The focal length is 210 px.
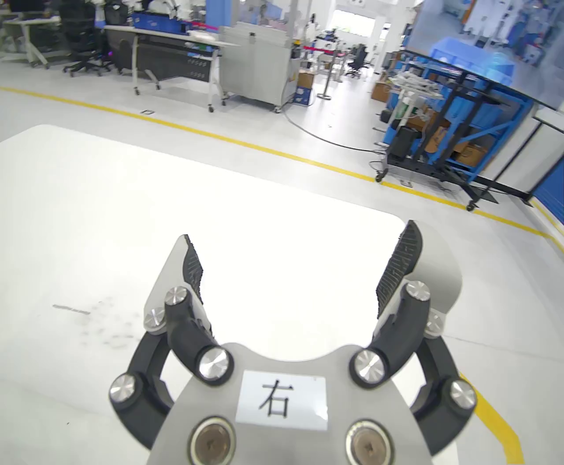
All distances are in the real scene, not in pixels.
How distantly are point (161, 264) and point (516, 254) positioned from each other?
2.38m

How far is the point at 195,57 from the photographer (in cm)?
248.2

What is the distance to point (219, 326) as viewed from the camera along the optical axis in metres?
0.26

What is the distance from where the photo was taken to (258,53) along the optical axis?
2639mm

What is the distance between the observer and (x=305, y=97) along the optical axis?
3472 mm

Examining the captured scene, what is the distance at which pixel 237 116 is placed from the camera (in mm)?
2566

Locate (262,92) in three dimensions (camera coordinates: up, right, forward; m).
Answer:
(1.862, -0.313, 2.941)

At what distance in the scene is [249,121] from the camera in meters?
2.50

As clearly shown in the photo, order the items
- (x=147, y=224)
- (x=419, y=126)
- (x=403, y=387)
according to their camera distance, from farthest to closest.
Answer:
(x=419, y=126) → (x=147, y=224) → (x=403, y=387)

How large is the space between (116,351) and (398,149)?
2370mm

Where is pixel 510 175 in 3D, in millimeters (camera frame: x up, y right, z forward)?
(519, 2441, 2139)

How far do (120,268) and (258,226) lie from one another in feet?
0.72

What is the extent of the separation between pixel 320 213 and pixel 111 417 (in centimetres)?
41.8

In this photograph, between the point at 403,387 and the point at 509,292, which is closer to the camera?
the point at 403,387

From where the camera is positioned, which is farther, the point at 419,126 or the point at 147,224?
the point at 419,126

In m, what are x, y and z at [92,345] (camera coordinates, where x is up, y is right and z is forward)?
(-0.140, -0.221, 0.220)

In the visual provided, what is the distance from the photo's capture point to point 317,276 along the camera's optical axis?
1.110 ft

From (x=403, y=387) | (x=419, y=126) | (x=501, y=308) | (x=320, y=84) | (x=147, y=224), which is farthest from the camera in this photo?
(x=320, y=84)

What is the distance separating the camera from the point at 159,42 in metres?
2.44

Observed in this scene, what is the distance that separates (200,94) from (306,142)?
1800mm

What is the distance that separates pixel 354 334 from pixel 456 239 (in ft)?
5.74

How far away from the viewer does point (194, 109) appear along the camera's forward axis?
8.173 ft

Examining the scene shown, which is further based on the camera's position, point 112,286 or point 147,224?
point 147,224
